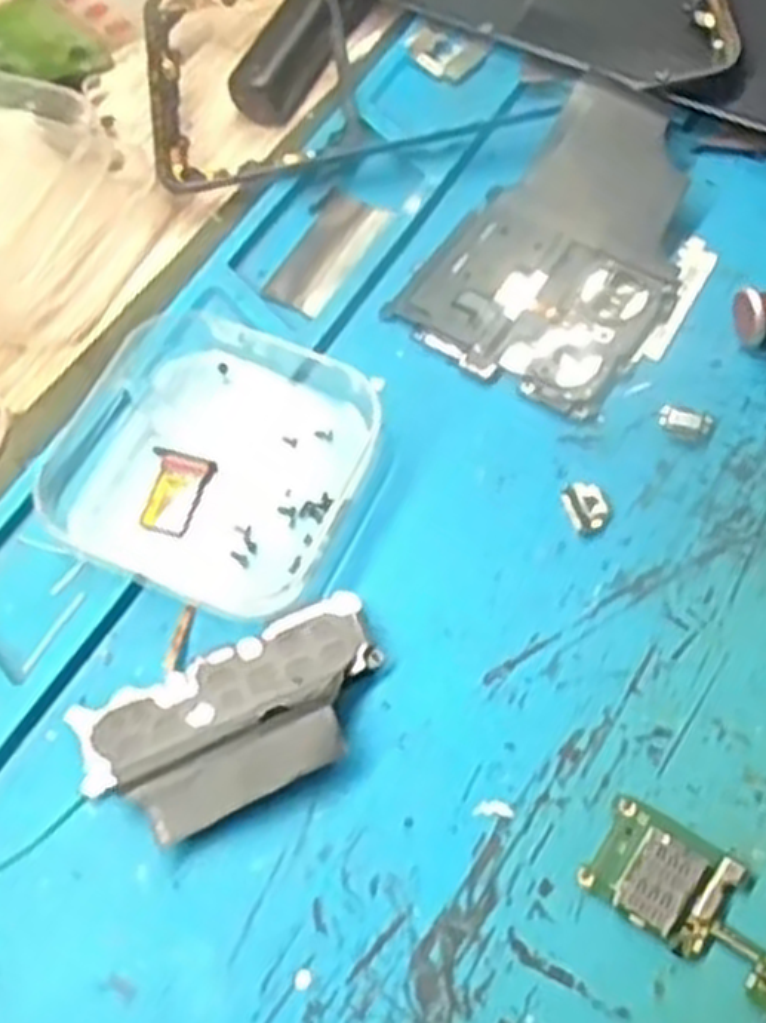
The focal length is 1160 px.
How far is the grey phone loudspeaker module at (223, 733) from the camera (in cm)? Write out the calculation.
Edges: (80, 789), (381, 659)
Actual size: about 6.7 cm
Size in the image = sqrt((381 - 80)^2 + (789 - 659)^2) = 328 px
Distance = focal length * actual size / size in the image = 1160 * 6.7 / 328 = 23.7 cm
